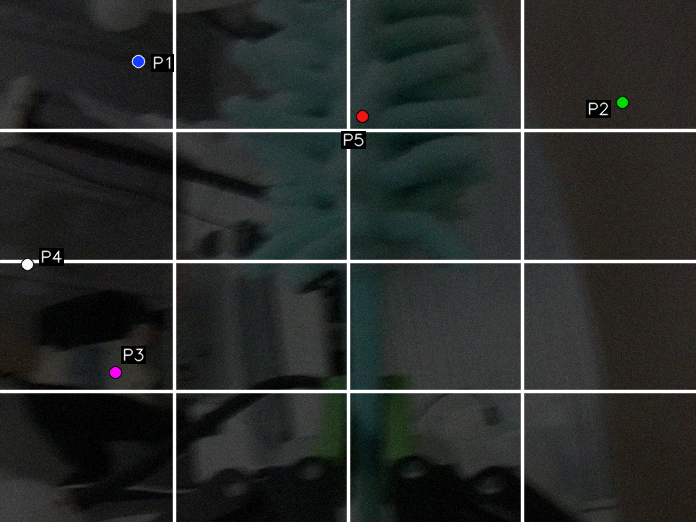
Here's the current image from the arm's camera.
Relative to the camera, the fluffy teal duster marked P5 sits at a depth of 99 millimeters.
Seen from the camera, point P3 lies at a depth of 1477 millimeters.
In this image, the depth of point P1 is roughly 3574 millimeters.
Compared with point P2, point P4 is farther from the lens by 2147 millimeters.
